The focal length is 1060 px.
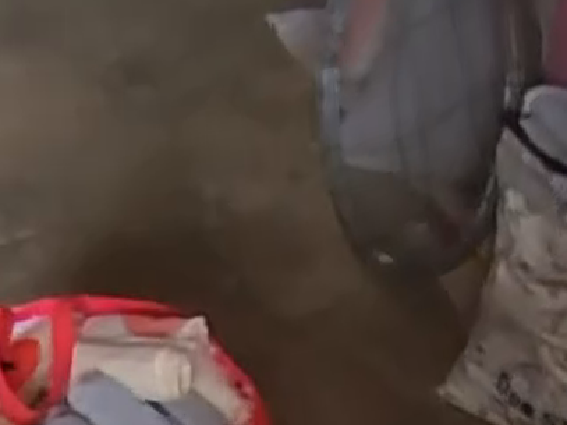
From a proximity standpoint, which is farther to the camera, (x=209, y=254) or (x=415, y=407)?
(x=209, y=254)

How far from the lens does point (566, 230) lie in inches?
38.91

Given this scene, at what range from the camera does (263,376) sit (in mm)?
1231

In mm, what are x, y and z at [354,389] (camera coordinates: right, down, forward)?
(83, 207, 1252)

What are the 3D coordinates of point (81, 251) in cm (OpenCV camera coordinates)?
(-29.0, 5.6, 152.0)

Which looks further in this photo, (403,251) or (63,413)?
(403,251)

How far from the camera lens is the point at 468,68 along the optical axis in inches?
54.25

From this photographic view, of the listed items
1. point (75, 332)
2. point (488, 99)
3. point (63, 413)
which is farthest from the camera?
point (488, 99)

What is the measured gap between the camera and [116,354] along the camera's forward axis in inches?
36.98

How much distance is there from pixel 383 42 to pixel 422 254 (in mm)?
341

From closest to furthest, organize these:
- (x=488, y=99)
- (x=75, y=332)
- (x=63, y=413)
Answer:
(x=63, y=413), (x=75, y=332), (x=488, y=99)

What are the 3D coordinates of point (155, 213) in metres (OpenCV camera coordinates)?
(-0.208, 0.002, 1.712)

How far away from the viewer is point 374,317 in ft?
4.499

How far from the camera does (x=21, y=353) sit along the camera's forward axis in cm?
103.2

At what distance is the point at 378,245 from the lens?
4.702ft

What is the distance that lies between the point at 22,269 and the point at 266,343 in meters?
0.414

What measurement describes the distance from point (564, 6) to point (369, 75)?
53.2 cm

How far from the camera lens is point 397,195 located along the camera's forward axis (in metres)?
1.571

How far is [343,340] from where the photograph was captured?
1328 mm

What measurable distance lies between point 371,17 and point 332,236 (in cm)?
31.9

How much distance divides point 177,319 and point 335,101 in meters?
0.712

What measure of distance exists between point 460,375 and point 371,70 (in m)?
0.567

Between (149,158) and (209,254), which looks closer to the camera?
(209,254)
